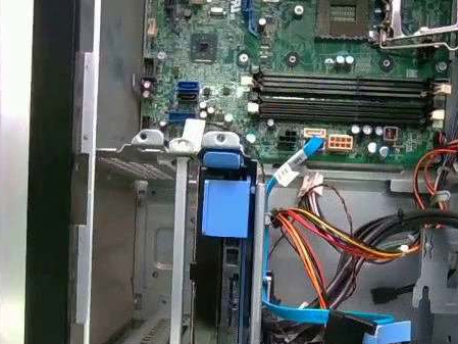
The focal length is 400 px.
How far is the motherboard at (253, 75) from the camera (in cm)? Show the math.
True size ≈ 24.2 cm
Edge pixels: (143, 75), (448, 75)
Size in the image = 448 − 143 = 305 px
Distance = focal length × true size ÷ size in the image = 400 × 24.2 ÷ 305 = 31.7 cm
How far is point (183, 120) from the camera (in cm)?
32.1
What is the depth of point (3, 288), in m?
0.355
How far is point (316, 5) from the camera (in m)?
0.319
